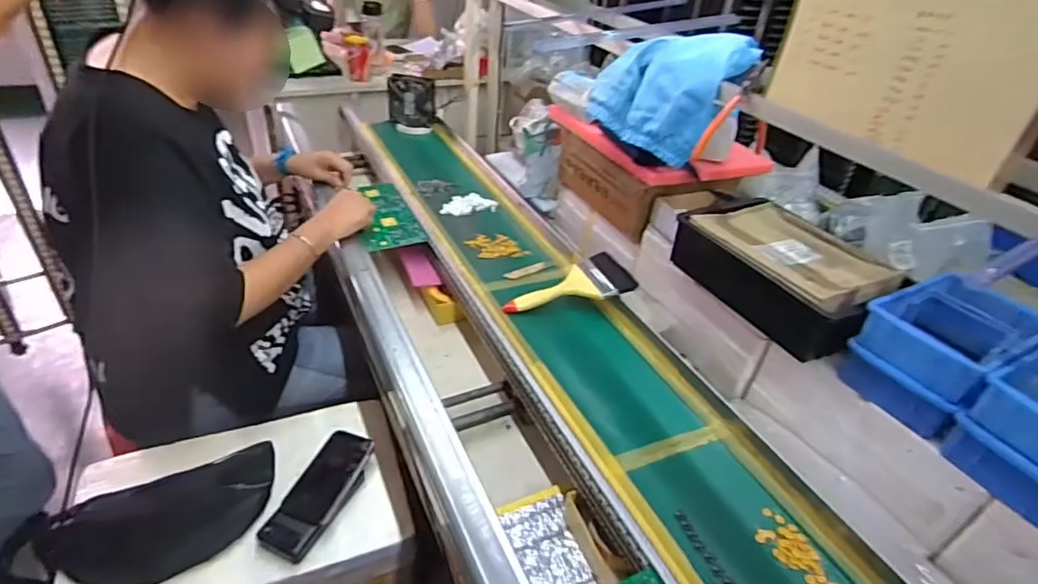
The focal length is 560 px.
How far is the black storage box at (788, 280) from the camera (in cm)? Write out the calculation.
Edge pixels: (677, 219), (862, 321)
Actual span ≈ 32.0 cm
Span in the image = sqrt((862 - 677)^2 + (321 - 219)^2) = 211 px
Distance from the camera = focal length * actual span / span in the image = 560 * 32.0 / 211 = 84.9 cm
